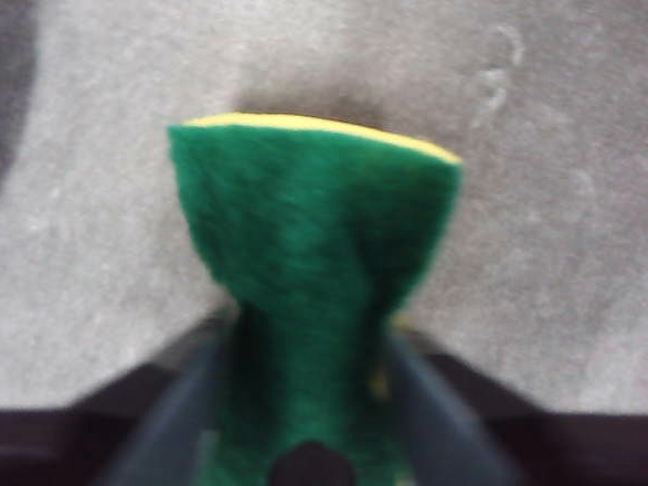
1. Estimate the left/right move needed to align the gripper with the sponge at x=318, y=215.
0.4 cm to the right
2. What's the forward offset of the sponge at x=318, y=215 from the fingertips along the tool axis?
roughly 1.3 cm
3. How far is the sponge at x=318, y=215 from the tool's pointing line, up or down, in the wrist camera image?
2.4 cm up
